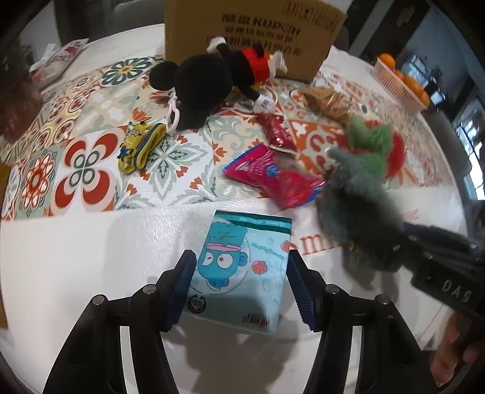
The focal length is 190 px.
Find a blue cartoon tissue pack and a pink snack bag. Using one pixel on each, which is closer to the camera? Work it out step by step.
Blue cartoon tissue pack: pixel (239, 270), depth ≈ 9.7 cm
Pink snack bag: pixel (273, 175), depth ≈ 14.2 cm
Comparison: 9.7 < 14.2
Closer: blue cartoon tissue pack
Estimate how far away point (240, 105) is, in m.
0.199
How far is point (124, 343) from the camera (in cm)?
9.7
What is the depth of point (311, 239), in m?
0.157
